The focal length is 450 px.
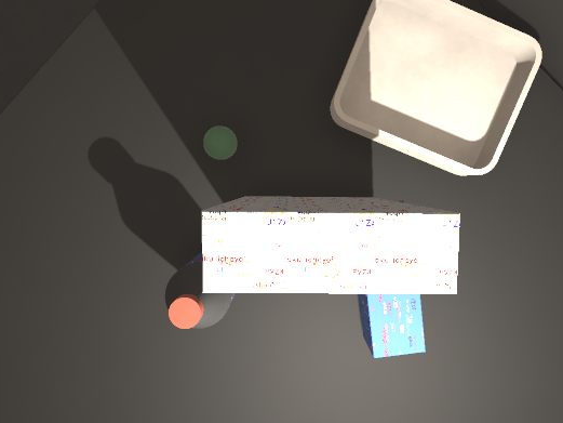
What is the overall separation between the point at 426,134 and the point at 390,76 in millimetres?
90

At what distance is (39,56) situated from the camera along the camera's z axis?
1395 mm

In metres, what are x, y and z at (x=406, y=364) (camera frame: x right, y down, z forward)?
(0.176, 0.215, 0.617)

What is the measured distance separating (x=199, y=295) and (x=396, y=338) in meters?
0.251

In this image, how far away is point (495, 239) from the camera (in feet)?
1.982

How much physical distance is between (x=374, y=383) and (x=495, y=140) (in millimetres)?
366

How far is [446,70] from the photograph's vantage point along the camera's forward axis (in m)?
0.588

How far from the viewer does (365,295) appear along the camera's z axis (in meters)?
0.545

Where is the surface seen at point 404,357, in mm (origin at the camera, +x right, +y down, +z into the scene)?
(173, 205, 617)

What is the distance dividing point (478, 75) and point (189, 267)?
44.4 centimetres

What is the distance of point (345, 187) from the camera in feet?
1.977

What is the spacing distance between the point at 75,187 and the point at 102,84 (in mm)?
140

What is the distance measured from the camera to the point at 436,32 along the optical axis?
585mm

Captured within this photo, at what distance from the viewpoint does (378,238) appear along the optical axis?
29.7 cm

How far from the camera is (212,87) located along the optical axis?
597 millimetres

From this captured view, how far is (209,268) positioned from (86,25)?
452 millimetres

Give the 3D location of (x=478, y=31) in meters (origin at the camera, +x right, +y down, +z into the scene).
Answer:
(0.250, -0.227, 0.566)

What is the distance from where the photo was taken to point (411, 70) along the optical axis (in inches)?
23.16
